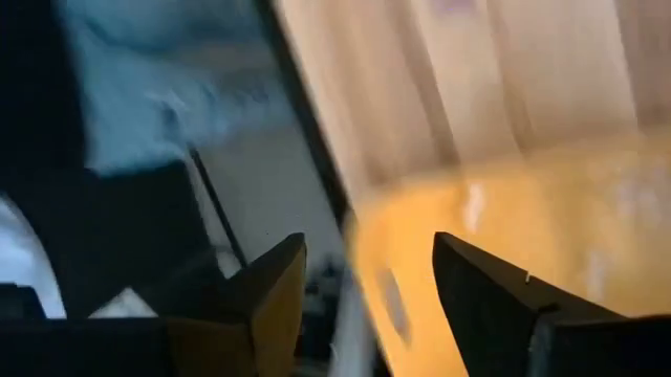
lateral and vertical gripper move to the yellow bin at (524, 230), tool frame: 3.9 inches to the right and 1.5 inches down.
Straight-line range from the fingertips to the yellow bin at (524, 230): 5.3 inches.
